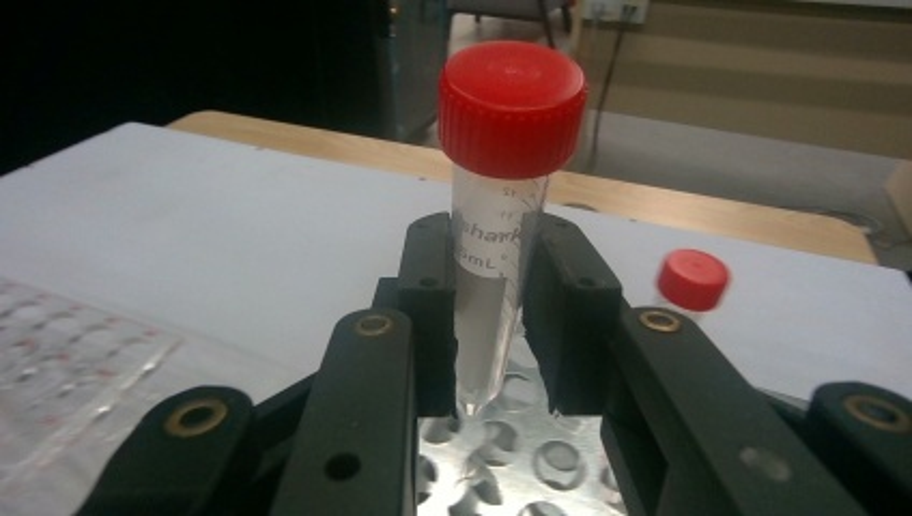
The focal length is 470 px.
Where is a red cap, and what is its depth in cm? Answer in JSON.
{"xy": [510, 82], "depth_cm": 6.7}
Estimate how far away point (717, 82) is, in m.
1.326
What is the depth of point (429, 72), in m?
1.895
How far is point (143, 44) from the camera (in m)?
1.022
